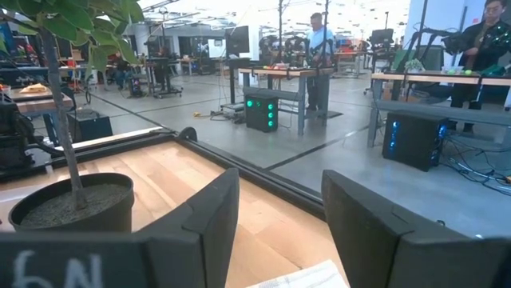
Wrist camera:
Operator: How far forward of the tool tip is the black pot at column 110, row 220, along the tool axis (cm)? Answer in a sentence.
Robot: That'd be 14.8 cm.
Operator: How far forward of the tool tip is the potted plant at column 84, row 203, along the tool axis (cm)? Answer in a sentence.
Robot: That'd be 17.2 cm.
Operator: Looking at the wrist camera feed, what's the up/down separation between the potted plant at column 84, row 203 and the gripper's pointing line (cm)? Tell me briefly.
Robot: About 12.4 cm down.
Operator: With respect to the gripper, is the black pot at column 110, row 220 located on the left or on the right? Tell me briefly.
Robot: Should be left.
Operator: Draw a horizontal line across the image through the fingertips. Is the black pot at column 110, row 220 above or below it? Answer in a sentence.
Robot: In the image, the black pot at column 110, row 220 is below the fingertips.
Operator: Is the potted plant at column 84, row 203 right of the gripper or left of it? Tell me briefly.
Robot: Left.
